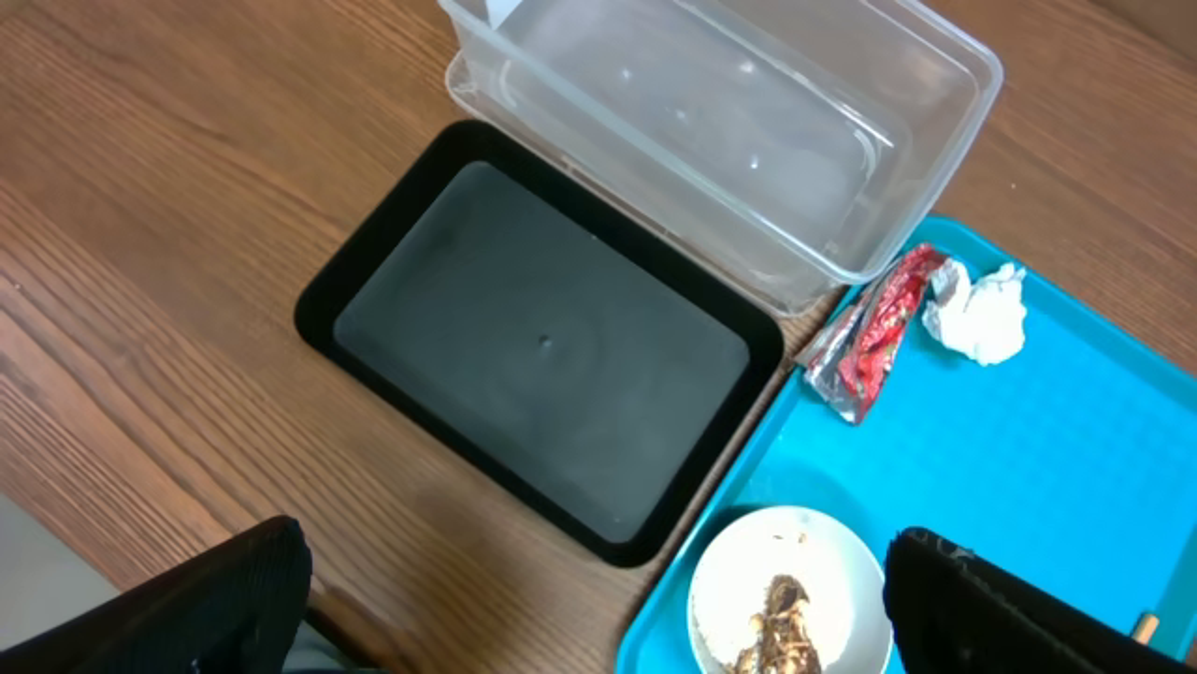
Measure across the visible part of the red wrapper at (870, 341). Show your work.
Real size ≈ 12.8 cm
Opposite edges: (822, 396), (945, 259)
Size in the image = sqrt((945 - 822)^2 + (396 - 259)^2) = 184 px
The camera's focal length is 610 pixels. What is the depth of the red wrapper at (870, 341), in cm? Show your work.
Distance = focal length * real size / size in the image = 610 * 12.8 / 184 = 42.4 cm
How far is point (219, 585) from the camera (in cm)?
7.3
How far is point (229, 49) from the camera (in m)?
0.445
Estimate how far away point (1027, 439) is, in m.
0.422
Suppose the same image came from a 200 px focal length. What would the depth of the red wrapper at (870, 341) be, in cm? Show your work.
Distance = focal length * real size / size in the image = 200 * 12.8 / 184 = 13.9 cm
